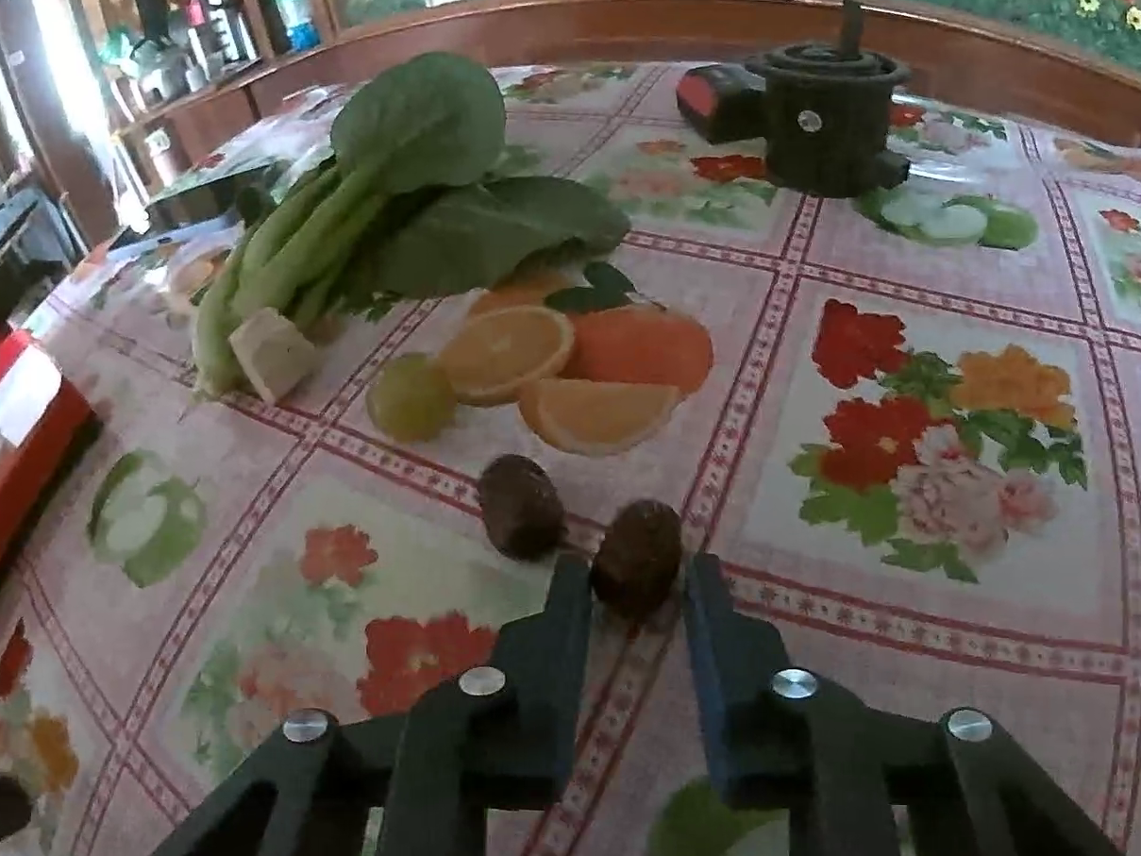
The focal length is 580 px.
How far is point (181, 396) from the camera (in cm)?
19.1
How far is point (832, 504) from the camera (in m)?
0.139
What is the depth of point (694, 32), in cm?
84.6
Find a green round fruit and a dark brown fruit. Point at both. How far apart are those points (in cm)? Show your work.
Green round fruit: at (411, 400), depth ≈ 15.7 cm
Dark brown fruit: at (517, 494), depth ≈ 13.3 cm
Gap in the image plane ≈ 4.2 cm
Depth gap = 15.7 - 13.3 = 2.4 cm
Distance = √(gap in the image plane² + depth gap²) = √(4.2² + 2.4²) = 4.8 cm
